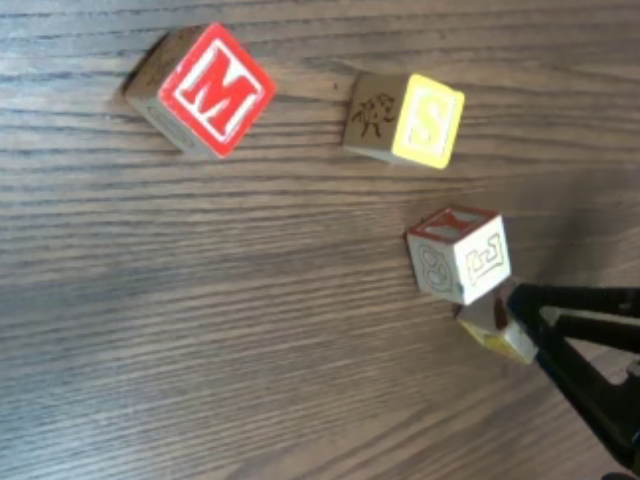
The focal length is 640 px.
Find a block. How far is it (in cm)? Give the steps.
Position in the image: (403, 109)
Edge pixels: (352, 105), (457, 131)
Apparent size = √((457 − 352)² + (131 − 105)²) = 108 px
Real size ≈ 4.2 cm
Depth = focal length × real size / apparent size = 640 × 4.2 / 108 = 24.9 cm
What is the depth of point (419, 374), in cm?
31.5
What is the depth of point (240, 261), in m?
0.25
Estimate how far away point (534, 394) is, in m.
0.37
